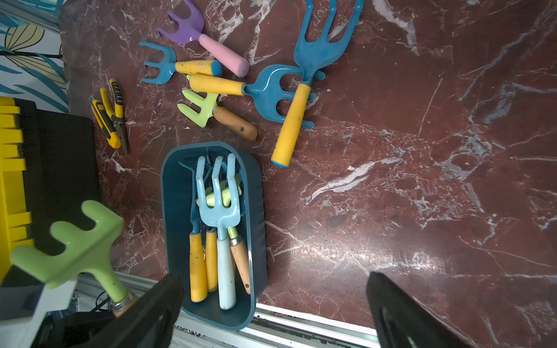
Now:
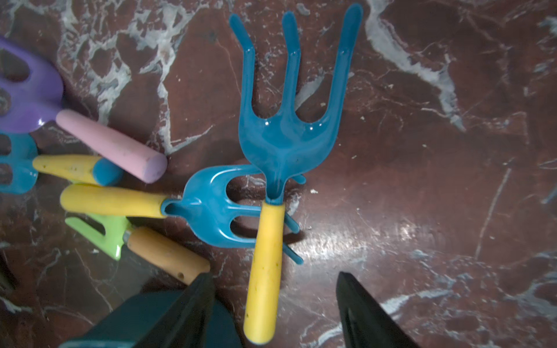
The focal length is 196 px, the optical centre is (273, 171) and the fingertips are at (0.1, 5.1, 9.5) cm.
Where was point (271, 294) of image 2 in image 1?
[292, 133]
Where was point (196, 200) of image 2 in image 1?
[262, 85]
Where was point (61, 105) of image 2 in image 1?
[202, 32]
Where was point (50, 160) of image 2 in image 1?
[186, 62]
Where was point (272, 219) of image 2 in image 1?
[303, 90]
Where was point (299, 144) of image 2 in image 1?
[325, 55]
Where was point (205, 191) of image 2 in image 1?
[268, 79]
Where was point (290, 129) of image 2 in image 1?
[322, 47]
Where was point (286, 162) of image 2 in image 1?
[316, 63]
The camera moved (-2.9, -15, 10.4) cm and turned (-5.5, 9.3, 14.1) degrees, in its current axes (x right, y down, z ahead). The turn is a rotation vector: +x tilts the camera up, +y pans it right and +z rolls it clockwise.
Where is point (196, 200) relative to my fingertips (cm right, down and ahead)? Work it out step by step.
In image 1: (262, 85)
Lens distortion: small, but non-square pixels can throw off triangulation
Depth by eye ≈ 15.8 cm
Right of the camera = (x − centre x) × depth ÷ focal length = (196 − 273) × 15.8 ÷ 196 = -6.2 cm
Down from the camera = (y − centre y) × depth ÷ focal length = (200 − 171) × 15.8 ÷ 196 = 2.3 cm
From the fingertips = (right, down, depth) − fingertips = (-6.2, 2.3, 15.8) − (0.1, 5.1, 9.5) = (-6.3, -2.8, 6.3) cm
If I closed now, would that point be between the fingertips? no
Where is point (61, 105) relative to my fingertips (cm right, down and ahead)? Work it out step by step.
In image 1: (202, 32)
Lens distortion: small, but non-square pixels can throw off triangulation
Depth by eye ≈ 18.8 cm
Right of the camera ≈ -20.4 cm
Down from the camera ≈ -5.9 cm
From the fingertips = (right, down, depth) − fingertips = (-20.4, -5.9, 18.8) − (0.1, 5.1, 9.5) = (-20.5, -11.0, 9.3) cm
If I closed now, would that point be between the fingertips? no
